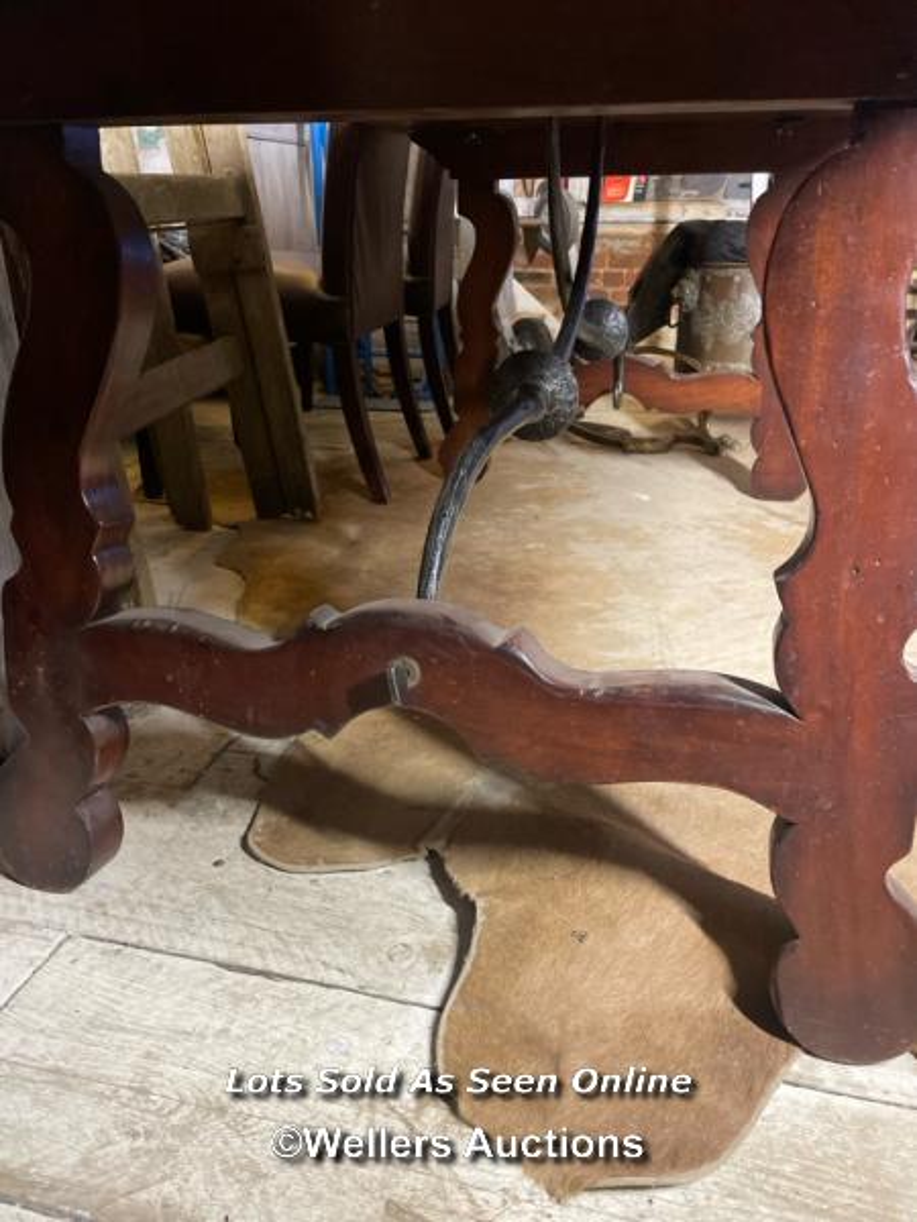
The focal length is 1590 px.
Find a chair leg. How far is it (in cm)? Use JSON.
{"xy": [359, 420], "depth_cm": 319.2}
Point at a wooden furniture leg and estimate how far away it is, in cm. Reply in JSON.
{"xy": [773, 416], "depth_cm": 295.0}
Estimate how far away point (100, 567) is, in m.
1.901
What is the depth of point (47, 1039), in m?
1.857
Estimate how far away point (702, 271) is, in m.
3.778
